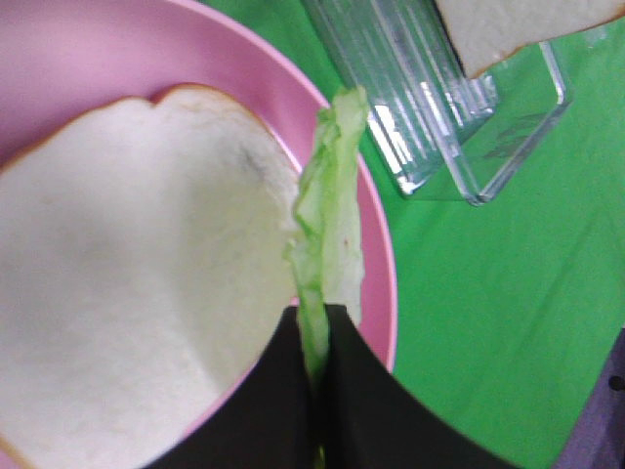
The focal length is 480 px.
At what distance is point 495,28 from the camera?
28.8 cm

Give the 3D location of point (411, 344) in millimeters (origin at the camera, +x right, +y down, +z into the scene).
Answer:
(55, 72, 263)

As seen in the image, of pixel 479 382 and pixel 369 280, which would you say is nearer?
pixel 369 280

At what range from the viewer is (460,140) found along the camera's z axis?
1.011 ft

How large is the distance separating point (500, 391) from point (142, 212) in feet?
0.866

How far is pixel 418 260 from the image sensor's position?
274mm

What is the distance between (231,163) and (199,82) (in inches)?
1.51

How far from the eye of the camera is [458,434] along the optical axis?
0.067 meters

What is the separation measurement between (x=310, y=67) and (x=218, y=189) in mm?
101

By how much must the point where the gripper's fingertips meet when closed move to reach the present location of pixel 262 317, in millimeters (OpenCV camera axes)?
(-17, 6, 53)

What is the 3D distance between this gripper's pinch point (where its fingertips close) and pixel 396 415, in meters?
0.051

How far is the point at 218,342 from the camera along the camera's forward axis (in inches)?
6.44

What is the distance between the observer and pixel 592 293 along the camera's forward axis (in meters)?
0.405

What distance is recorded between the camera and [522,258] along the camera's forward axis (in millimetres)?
343

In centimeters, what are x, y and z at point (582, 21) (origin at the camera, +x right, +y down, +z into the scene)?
(14.6, -10.3, 26.1)

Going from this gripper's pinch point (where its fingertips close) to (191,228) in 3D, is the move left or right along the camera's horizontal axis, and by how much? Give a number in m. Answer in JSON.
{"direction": "left", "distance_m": 0.038}

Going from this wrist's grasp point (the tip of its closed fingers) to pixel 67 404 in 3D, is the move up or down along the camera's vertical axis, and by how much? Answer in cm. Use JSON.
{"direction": "down", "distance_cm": 2.2}

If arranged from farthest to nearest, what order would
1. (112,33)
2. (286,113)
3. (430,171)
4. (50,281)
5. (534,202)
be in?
(534,202) > (430,171) > (286,113) > (112,33) > (50,281)

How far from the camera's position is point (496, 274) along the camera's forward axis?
321 mm

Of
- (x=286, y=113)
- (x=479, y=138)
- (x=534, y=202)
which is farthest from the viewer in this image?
(x=534, y=202)

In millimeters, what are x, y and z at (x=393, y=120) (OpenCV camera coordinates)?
(46, -51, 267)

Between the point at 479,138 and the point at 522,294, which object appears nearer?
the point at 479,138

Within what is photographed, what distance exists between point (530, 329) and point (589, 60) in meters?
0.265

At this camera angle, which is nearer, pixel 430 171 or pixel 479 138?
pixel 430 171

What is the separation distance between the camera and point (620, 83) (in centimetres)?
48.7

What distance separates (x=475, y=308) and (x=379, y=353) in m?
0.118

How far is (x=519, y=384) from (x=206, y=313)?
253 millimetres
